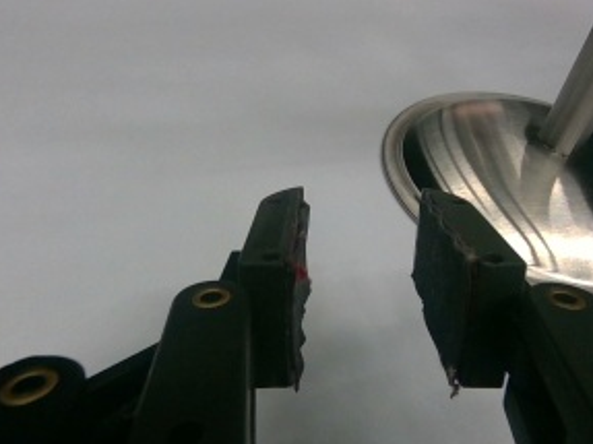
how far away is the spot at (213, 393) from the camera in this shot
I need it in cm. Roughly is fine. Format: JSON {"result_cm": 5}
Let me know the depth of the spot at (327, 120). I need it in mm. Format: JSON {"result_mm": 227}
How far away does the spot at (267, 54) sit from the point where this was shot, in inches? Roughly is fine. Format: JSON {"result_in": 11}
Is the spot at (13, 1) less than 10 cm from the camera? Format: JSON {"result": false}
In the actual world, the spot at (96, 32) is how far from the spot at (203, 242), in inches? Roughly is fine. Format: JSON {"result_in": 8}
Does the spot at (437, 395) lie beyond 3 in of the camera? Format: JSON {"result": true}
